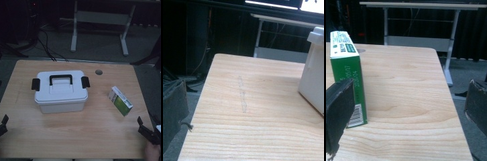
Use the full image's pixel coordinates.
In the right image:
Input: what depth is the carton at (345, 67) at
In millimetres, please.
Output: 139 mm or so.
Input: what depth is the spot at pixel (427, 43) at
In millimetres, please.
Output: I'd estimate 1660 mm.
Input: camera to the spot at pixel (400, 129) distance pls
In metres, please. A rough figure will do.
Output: The camera is 0.18 m from the spot at pixel (400, 129).
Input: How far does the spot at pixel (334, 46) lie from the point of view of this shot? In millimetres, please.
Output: The spot at pixel (334, 46) sits about 160 mm away.
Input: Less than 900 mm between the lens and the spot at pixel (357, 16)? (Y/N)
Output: N
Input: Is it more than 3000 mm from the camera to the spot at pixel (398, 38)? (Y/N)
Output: N
